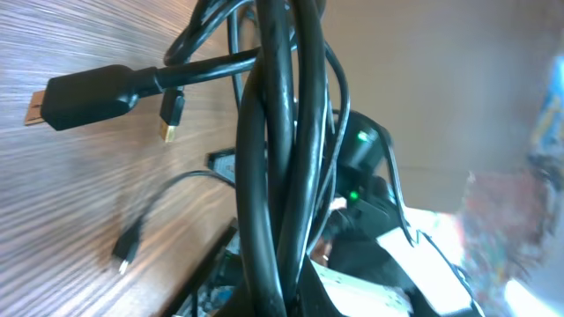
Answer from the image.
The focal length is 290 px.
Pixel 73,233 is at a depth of 21.7 cm.
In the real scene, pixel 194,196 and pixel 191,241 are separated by 7.1 cm, point to point.
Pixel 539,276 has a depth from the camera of 231.1 cm.
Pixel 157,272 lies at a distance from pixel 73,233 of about 15.4 cm.
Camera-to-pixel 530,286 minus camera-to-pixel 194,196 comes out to 192.1 cm.
